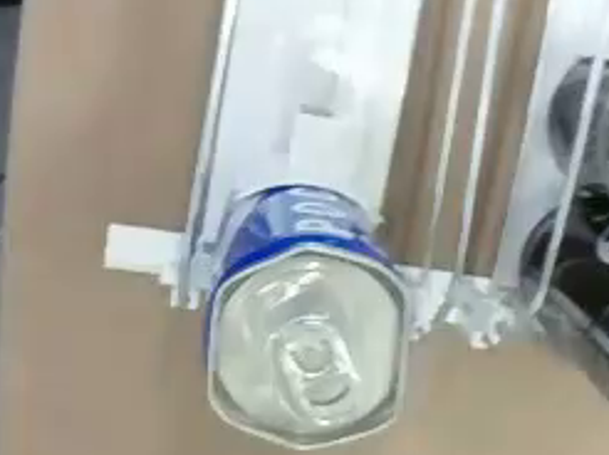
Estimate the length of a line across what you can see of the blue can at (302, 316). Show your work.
Real size ≈ 4.7 cm
Opposite edges: (204, 316), (407, 316)
Apparent size = 407 - 204 = 203 px
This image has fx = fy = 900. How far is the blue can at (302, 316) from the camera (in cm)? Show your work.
Distance = focal length · real size / apparent size = 900 · 4.7 / 203 = 20.8 cm
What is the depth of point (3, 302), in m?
0.358
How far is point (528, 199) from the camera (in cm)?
34.1
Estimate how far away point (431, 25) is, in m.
0.326
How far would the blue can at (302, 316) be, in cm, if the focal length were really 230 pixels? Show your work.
Distance = focal length · real size / apparent size = 230 · 4.7 / 203 = 5.3 cm
